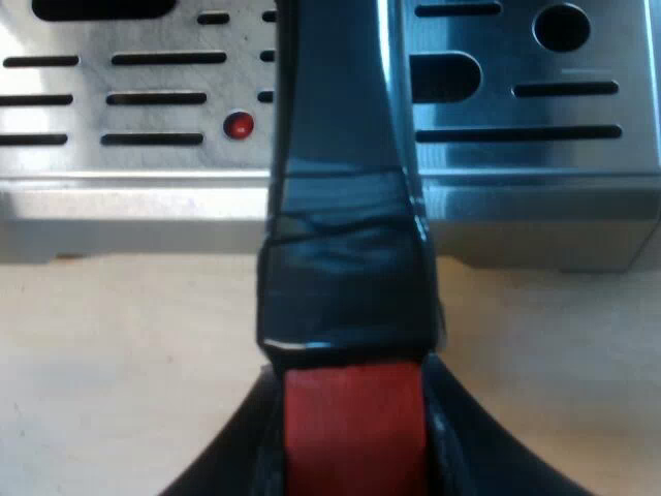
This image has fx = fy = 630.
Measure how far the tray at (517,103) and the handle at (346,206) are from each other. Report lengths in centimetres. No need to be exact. 14
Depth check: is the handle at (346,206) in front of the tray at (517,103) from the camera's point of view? yes
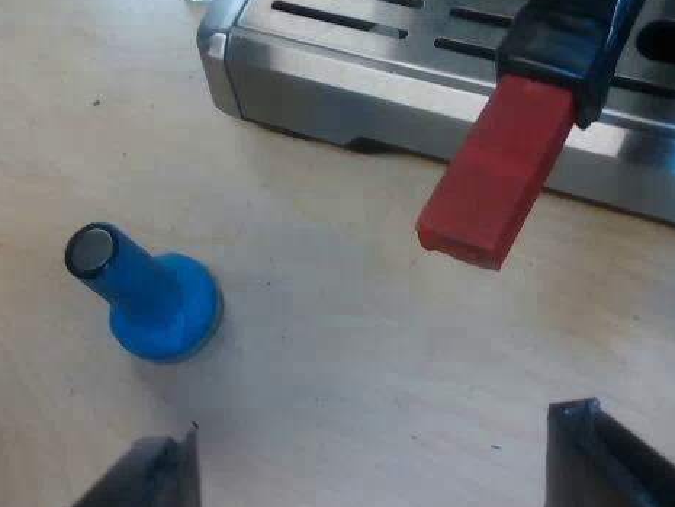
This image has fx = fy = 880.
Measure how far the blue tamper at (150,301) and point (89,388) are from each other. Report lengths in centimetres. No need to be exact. 6
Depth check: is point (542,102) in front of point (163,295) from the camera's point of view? yes
